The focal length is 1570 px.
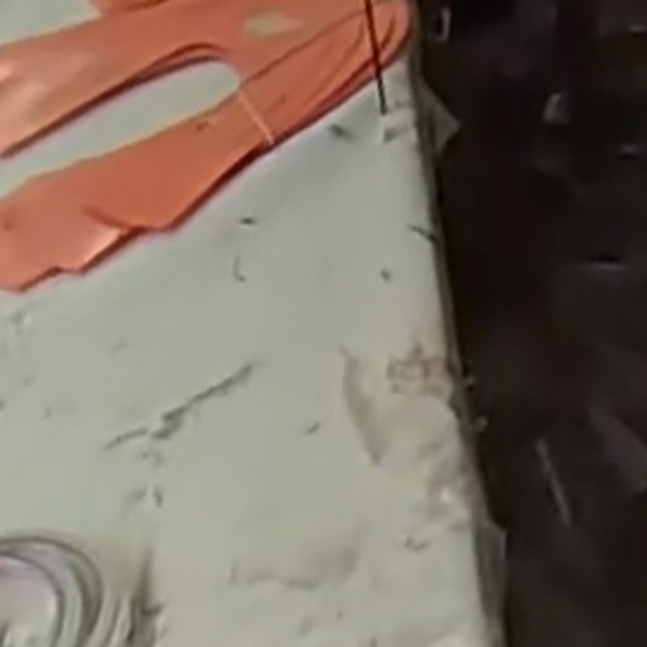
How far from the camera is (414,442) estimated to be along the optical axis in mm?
631

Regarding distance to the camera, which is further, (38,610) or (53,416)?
(53,416)

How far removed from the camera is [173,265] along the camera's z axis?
0.750 metres

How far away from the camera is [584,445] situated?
5.140ft

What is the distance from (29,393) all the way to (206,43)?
27.4cm

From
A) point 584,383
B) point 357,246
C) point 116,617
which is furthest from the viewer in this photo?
point 584,383

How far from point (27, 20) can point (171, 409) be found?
16.02 inches

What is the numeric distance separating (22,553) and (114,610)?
0.157 feet

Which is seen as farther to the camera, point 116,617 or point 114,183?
point 114,183

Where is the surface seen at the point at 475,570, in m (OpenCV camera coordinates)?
(0.055, 0.089, 0.575)

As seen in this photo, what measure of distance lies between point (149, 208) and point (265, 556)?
0.777 ft

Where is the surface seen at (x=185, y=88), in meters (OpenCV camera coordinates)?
(-0.076, -0.130, 0.869)

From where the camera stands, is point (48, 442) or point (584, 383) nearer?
point (48, 442)

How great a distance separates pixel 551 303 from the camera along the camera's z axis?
5.511 ft

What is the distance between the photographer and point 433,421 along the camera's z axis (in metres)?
0.635

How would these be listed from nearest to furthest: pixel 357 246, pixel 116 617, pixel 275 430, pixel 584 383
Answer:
pixel 116 617, pixel 275 430, pixel 357 246, pixel 584 383

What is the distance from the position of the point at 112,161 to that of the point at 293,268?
0.498 ft

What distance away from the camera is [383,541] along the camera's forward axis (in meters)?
0.595

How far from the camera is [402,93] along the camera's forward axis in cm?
82.2

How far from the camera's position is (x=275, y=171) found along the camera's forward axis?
78.4 cm

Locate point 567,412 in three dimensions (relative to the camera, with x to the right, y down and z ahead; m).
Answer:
(0.248, 0.090, 1.589)

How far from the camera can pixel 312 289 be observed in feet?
2.329

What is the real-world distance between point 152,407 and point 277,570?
114 mm
